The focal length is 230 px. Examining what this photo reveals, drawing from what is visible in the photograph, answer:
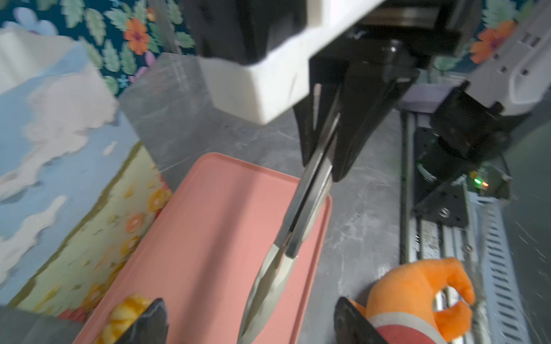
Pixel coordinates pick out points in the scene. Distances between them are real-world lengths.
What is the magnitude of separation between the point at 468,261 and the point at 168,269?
0.44 m

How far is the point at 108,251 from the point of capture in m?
0.29

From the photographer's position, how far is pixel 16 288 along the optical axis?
0.654ft

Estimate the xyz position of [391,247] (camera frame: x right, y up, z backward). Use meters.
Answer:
(0.176, -0.109, -0.369)

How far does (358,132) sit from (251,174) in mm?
319

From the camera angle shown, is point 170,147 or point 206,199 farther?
point 170,147

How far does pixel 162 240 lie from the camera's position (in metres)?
0.36

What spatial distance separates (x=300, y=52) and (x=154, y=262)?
0.37 metres

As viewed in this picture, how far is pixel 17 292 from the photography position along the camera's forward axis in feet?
0.66

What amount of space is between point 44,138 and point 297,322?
33.6 cm

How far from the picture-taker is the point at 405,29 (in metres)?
0.11

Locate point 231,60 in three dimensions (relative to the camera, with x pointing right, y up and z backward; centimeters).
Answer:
(-1.3, 3.0, -6.5)

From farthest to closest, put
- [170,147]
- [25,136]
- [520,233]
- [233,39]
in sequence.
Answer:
[170,147] → [520,233] → [25,136] → [233,39]

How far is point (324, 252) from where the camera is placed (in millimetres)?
361

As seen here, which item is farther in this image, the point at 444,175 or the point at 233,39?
the point at 444,175

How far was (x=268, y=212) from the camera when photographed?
1.295 feet

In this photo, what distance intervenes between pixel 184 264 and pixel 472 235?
1.450ft

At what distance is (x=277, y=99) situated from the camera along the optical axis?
0.07 meters

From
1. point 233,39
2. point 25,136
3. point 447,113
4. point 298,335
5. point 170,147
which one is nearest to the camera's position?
point 233,39

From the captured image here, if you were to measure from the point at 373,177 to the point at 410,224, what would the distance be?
0.10m

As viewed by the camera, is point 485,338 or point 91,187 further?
point 485,338

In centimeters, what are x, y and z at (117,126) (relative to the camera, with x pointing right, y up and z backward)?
(-18.8, 5.0, -25.5)

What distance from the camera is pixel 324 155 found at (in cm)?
16.6
